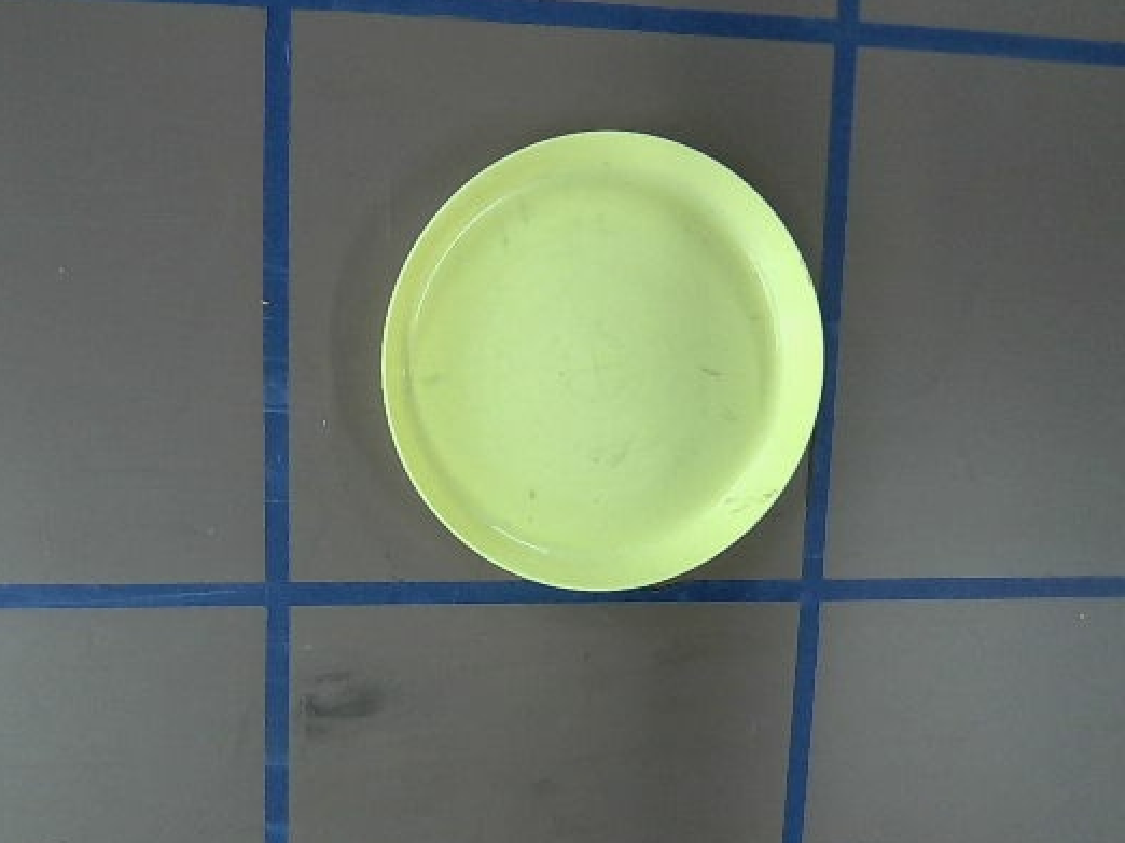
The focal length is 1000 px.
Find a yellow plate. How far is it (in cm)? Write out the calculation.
Position in the image: (604, 333)
Endpoints: (602, 132), (602, 589)
Span in pixels = 589 - 132 = 457 px
True span ≈ 18.6 cm
Depth = focal length * true span / span in pixels = 1000 * 18.6 / 457 = 40.7 cm
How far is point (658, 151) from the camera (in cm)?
40.1
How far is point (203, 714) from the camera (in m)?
0.423
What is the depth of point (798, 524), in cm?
44.6
